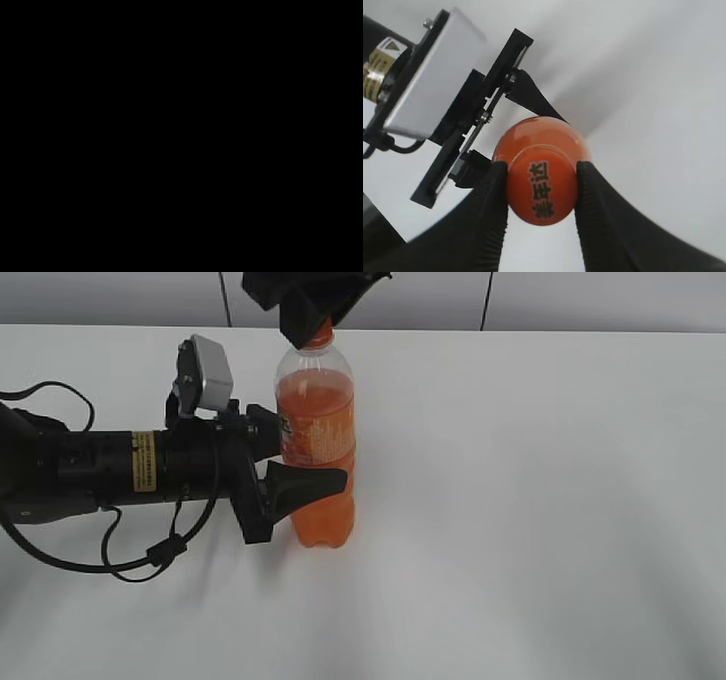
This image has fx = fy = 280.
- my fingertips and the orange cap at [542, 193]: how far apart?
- Roughly 0.7 inches
